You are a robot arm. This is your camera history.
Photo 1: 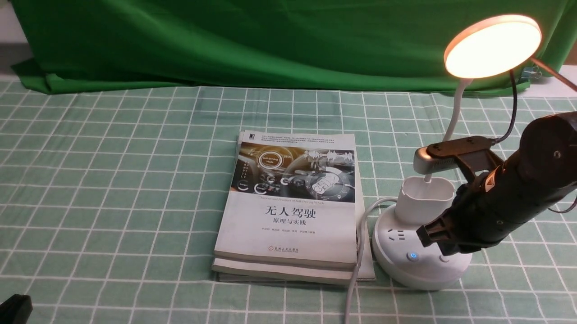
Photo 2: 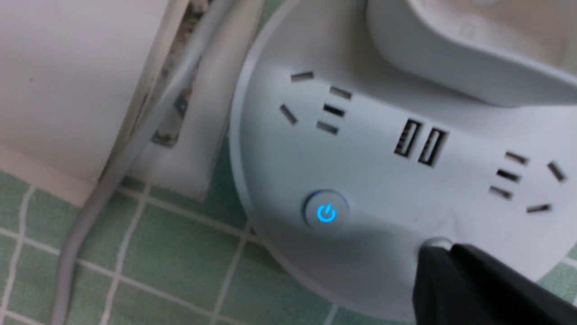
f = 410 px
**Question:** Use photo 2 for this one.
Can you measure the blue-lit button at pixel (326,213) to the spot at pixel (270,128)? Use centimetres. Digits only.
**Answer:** 3.6

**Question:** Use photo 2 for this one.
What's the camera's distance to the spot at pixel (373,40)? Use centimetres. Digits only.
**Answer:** 13.3

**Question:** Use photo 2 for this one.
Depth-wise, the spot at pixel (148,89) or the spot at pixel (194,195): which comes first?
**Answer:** spot at pixel (148,89)

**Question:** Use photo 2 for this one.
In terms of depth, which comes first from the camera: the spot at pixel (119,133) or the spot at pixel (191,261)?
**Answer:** spot at pixel (119,133)

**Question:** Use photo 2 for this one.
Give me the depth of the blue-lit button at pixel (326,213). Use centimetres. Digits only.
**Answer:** 14.3

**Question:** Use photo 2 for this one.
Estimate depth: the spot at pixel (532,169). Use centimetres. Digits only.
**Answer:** 13.9

